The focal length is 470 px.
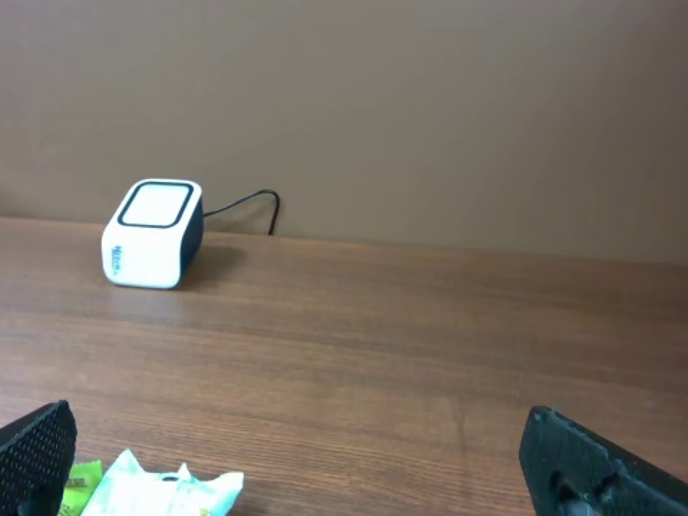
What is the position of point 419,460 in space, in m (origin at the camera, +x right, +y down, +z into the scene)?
(0.049, 0.134, 0.312)

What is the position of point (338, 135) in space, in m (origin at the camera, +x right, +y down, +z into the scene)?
(-0.007, -0.150, 0.570)

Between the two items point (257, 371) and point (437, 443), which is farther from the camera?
point (257, 371)

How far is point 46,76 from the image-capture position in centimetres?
55.7

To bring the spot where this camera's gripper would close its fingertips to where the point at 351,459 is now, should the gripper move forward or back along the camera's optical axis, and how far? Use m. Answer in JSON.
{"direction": "forward", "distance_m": 0.214}

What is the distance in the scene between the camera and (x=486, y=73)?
1.741ft

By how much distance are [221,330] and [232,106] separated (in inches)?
11.36

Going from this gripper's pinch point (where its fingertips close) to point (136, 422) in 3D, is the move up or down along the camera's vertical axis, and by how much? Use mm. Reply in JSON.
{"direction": "down", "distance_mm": 84}

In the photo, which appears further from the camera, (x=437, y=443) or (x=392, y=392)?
(x=392, y=392)

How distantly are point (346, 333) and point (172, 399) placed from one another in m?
0.17

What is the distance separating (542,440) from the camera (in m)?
0.09

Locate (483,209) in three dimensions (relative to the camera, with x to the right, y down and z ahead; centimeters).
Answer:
(17.3, -6.0, 60.2)

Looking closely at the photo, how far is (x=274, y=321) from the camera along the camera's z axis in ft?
1.46

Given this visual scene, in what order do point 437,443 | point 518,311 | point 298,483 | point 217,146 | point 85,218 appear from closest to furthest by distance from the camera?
point 298,483
point 437,443
point 518,311
point 217,146
point 85,218

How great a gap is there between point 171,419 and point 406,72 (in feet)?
1.42

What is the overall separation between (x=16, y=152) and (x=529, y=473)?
73.5cm

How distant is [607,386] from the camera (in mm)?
393

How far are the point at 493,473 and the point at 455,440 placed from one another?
3.2 centimetres

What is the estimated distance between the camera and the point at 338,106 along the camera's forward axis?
0.56m

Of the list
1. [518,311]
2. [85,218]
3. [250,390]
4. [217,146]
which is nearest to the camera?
[250,390]

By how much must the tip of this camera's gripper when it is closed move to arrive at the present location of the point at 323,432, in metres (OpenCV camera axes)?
(-0.006, 0.088, 0.234)

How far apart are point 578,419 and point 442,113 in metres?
0.35

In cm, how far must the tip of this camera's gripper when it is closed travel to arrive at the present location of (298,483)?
22.2

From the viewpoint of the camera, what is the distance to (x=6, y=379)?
0.35 metres

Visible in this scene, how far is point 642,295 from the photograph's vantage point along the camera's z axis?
1.734 ft

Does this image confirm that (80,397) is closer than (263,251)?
Yes

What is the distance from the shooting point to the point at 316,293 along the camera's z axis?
0.49 metres
